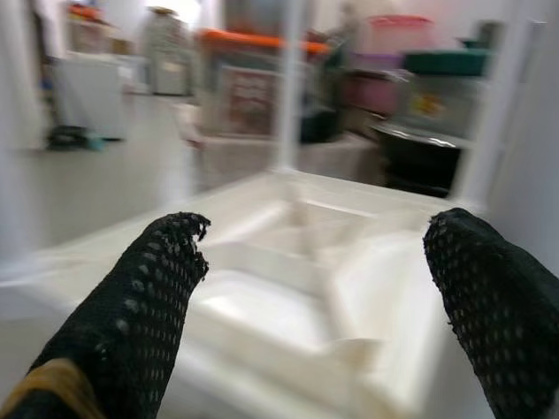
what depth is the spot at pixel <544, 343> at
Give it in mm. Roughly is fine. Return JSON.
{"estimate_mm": 60}

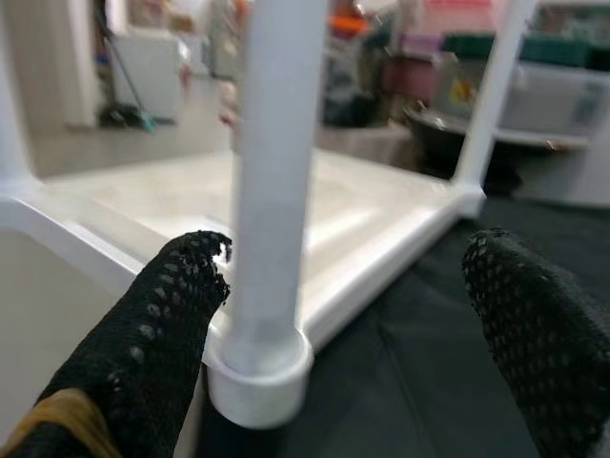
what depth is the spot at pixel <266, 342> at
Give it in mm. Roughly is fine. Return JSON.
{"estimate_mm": 184}

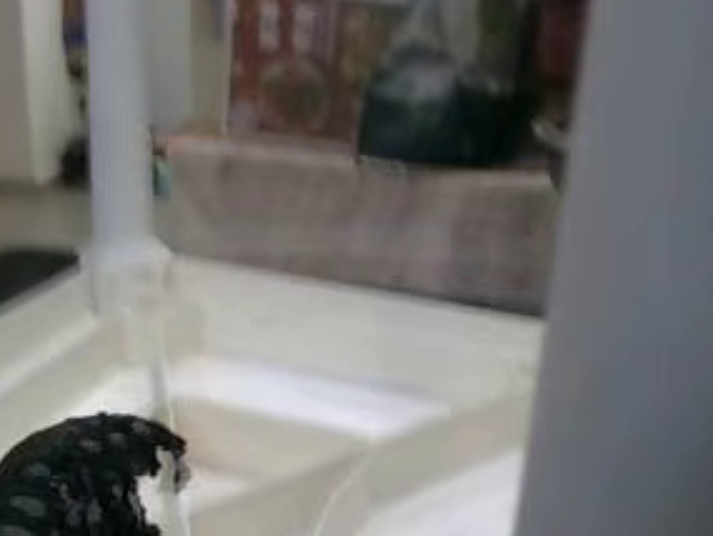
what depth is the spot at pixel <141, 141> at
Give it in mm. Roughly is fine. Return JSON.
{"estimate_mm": 622}

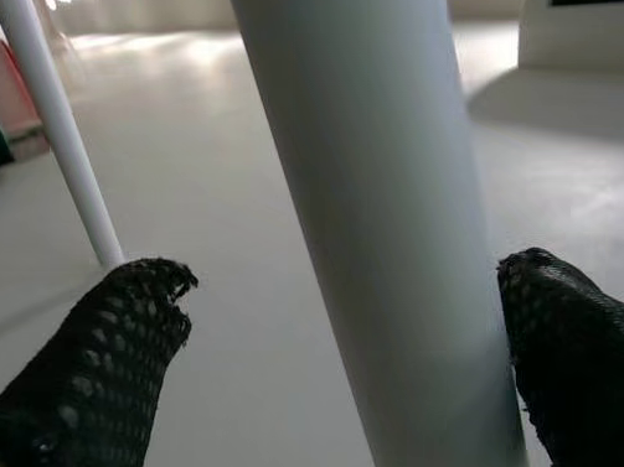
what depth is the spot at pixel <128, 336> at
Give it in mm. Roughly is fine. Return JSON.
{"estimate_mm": 73}

